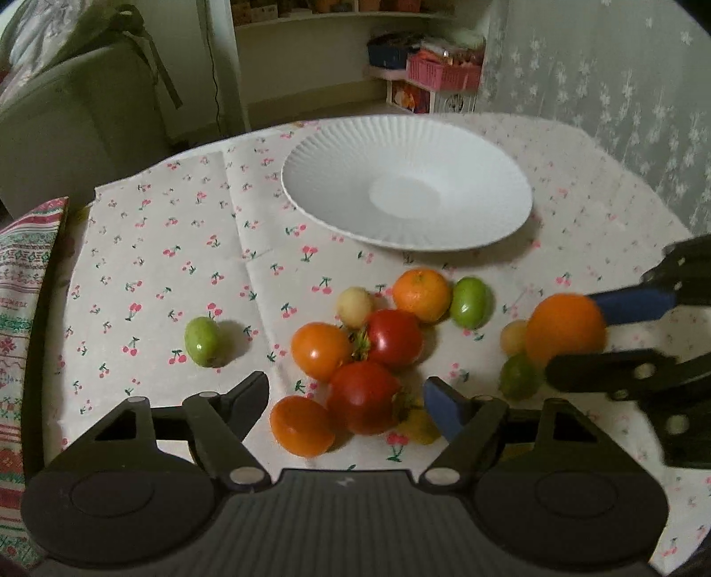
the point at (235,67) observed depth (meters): 0.657
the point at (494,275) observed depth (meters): 0.236
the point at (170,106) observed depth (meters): 0.896
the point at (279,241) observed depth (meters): 0.262
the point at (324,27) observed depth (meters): 0.950
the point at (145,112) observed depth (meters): 0.514
